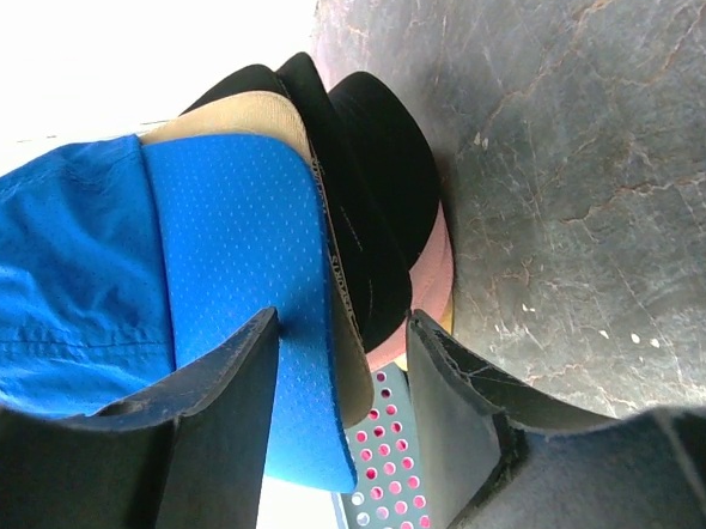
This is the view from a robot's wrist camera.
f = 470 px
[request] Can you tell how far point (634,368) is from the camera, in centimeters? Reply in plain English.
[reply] Maybe 14.6 centimeters.
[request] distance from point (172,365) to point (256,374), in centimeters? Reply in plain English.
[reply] My estimate is 9.2 centimeters.
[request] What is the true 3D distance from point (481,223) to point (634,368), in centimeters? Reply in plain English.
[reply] My estimate is 10.0 centimeters.
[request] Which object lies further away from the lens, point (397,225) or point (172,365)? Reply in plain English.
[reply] That would be point (397,225).
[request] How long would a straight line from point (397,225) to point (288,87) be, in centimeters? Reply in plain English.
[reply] The distance is about 8.1 centimeters.
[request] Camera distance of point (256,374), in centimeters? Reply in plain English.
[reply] Somewhere near 10.6 centimeters.
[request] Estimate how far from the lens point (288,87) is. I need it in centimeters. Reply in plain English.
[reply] Around 20.5 centimeters.
